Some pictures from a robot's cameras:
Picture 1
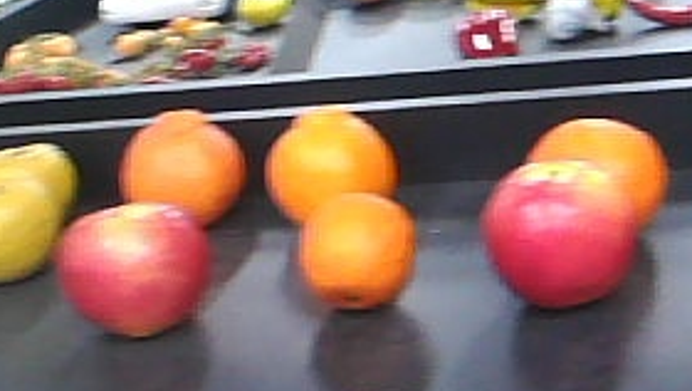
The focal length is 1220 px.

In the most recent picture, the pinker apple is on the left.
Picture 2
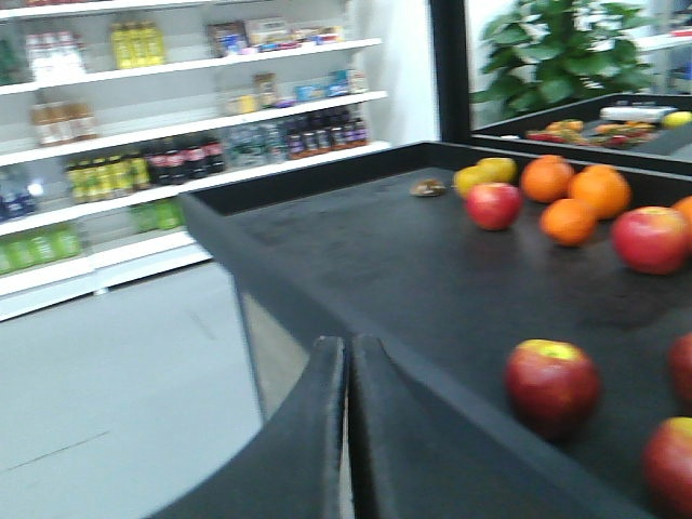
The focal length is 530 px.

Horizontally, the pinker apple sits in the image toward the right.
